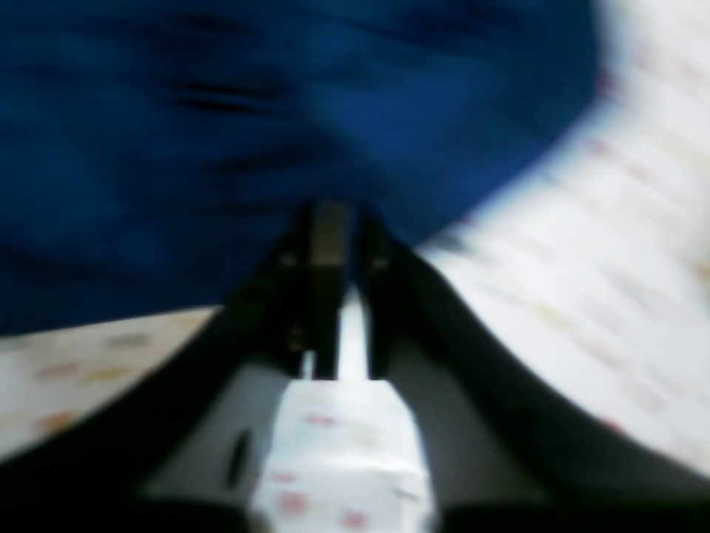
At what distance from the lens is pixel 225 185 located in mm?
149

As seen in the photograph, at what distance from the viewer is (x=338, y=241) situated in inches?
3.75

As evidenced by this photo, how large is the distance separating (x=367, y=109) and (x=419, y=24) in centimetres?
3.9

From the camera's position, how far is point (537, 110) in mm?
169

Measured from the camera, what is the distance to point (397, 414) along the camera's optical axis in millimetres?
181

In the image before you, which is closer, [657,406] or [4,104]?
[4,104]

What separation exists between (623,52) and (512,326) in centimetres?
12.3

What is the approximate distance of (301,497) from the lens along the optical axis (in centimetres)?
17.6

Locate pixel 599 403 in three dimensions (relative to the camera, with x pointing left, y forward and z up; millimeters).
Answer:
(-114, 192, -64)

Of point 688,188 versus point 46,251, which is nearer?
point 46,251

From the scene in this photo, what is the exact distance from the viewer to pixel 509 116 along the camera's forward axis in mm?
167

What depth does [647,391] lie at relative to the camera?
193 millimetres

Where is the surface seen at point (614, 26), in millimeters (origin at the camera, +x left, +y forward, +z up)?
(-107, 169, 99)

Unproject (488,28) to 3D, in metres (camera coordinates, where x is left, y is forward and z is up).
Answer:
(-0.053, 0.162, 0.094)

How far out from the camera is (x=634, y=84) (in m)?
0.173

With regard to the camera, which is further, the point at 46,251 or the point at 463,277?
the point at 463,277

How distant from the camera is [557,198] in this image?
176mm

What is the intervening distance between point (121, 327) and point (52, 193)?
5.5cm

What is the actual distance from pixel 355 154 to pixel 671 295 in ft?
0.518

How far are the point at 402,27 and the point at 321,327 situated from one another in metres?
0.127
